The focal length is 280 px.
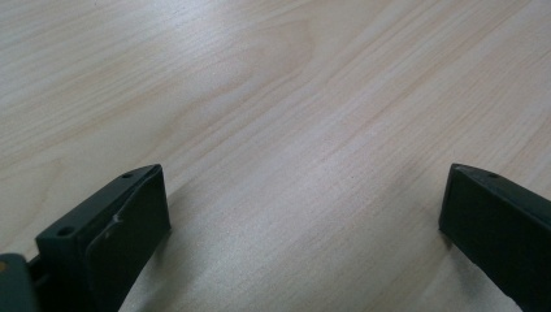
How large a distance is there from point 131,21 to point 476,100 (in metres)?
0.175

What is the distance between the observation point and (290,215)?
4.20 inches

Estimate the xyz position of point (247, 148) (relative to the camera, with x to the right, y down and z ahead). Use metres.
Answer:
(-0.012, -0.003, 0.118)

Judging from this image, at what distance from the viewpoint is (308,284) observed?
0.319 ft

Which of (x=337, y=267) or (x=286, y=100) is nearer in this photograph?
(x=337, y=267)

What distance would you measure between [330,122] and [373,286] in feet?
0.216

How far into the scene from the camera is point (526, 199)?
0.066m

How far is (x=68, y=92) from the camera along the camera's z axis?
128 mm

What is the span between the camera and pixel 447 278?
0.099 m

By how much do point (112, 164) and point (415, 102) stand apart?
134mm

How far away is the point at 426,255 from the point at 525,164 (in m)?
0.061

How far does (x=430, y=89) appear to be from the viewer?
0.431 feet

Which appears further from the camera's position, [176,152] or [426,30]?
[426,30]

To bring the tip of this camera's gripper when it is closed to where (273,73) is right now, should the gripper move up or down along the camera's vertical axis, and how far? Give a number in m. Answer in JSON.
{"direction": "up", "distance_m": 0.047}

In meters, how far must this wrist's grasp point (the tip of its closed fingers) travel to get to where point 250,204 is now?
0.023

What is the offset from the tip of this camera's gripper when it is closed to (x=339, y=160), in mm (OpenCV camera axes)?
(17, -6, 3)

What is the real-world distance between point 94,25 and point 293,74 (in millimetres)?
108

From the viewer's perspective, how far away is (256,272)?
98mm

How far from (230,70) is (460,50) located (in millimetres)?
116

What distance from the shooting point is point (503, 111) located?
127 millimetres

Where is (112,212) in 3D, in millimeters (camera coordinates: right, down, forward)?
(-36, 13, 63)

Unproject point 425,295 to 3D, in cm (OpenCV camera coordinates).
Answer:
(5.2, 4.8, 9.6)

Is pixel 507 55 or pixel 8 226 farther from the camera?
pixel 507 55

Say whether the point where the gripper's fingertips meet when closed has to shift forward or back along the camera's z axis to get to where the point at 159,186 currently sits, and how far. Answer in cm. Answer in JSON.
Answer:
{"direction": "back", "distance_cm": 3.3}

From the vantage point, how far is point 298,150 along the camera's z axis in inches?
4.64
